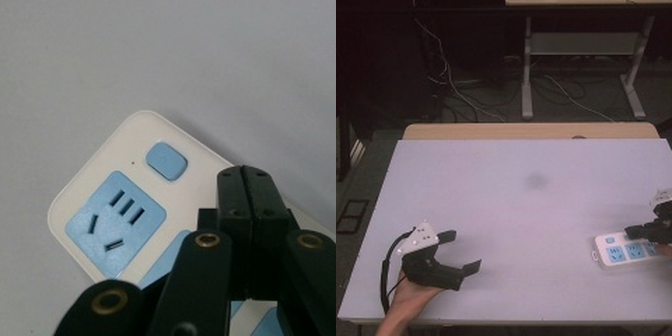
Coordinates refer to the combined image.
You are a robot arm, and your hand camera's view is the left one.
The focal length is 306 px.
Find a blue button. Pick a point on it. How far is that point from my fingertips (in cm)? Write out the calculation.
Where the fingertips would meet: at (233, 185), depth ~ 11.2 cm
Blue button: at (165, 161), depth ~ 12.9 cm
Forward = object depth - fingertip depth = 12.9 - 11.2 = 1.7 cm
Right of the fingertips ~ -2.7 cm
Down from the fingertips ~ -0.9 cm
Total distance = sqrt(forward**2 + right**2 + down**2) = sqrt(1.7**2 + (-2.7)**2 + (-0.9)**2) = 3.3 cm
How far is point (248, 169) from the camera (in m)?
0.101
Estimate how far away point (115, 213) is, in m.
0.126
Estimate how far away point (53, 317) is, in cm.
14.7
